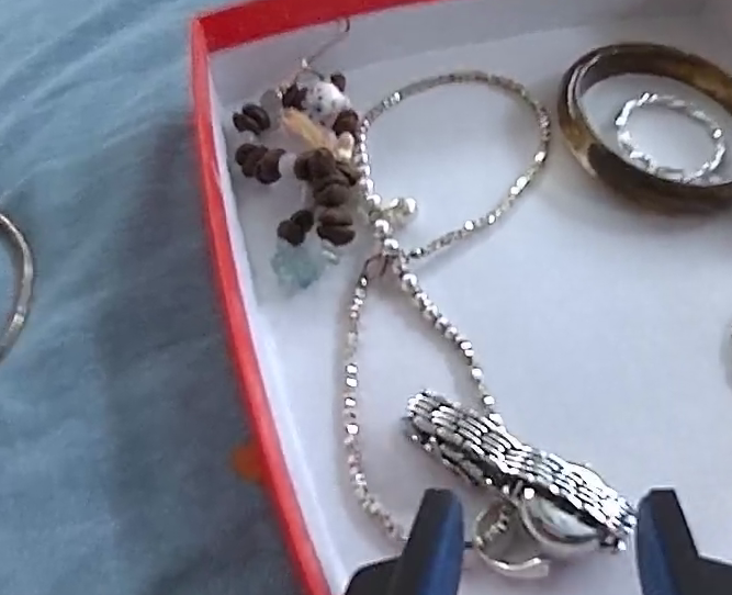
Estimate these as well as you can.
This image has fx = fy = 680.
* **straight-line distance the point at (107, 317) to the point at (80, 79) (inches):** 5
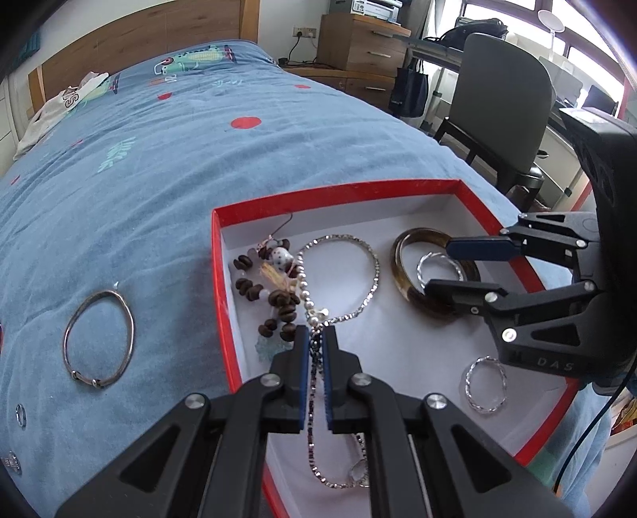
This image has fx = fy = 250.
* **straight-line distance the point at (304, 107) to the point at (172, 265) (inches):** 13
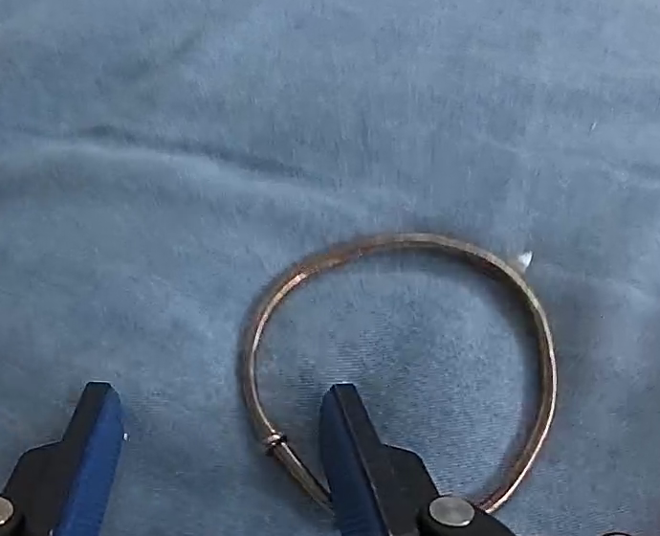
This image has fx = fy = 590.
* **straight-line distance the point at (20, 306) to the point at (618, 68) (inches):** 8
